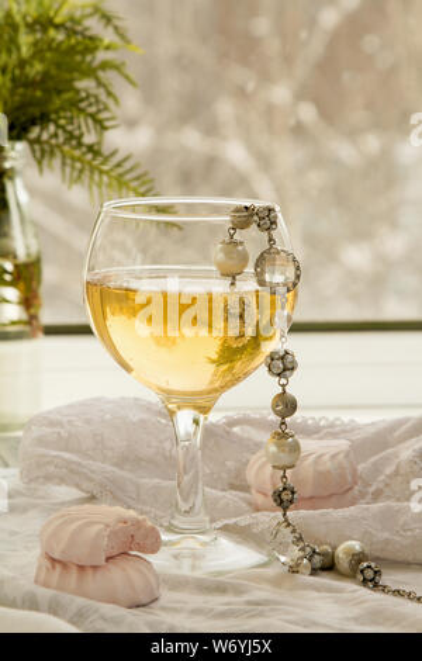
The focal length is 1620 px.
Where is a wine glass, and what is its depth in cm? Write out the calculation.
Pixel: (183, 338)
Edge pixels: (163, 197), (211, 571)
Span in pixels = sqrt((211 - 163)**2 + (571 - 197)**2) = 377 px
True span ~ 17.6 cm
Depth = focal length * true span / span in pixels = 1620 * 17.6 / 377 = 75.6 cm
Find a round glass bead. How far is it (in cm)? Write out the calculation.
Pixel: (276, 269)
Edge pixels: (256, 260), (298, 277)
Span in pixels = sqrt((298 - 256)**2 + (277 - 260)**2) = 45 px
True span ~ 2.1 cm
Depth = focal length * true span / span in pixels = 1620 * 2.1 / 45 = 75.6 cm
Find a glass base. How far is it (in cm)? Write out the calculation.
Pixel: (206, 554)
Edge pixels: (148, 556), (272, 557)
Span in pixels = sqrt((272 - 148)**2 + (557 - 556)**2) = 124 px
True span ~ 5.8 cm
Depth = focal length * true span / span in pixels = 1620 * 5.8 / 124 = 75.8 cm
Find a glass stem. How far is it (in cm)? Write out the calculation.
Pixel: (189, 474)
Edge pixels: (187, 409), (190, 533)
Span in pixels = sqrt((190 - 187)**2 + (533 - 409)**2) = 124 px
True span ~ 6.0 cm
Depth = focal length * true span / span in pixels = 1620 * 6.0 / 124 = 78.4 cm
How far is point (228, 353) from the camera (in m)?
0.752
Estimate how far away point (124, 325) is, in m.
0.750
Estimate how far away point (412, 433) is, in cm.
87.9
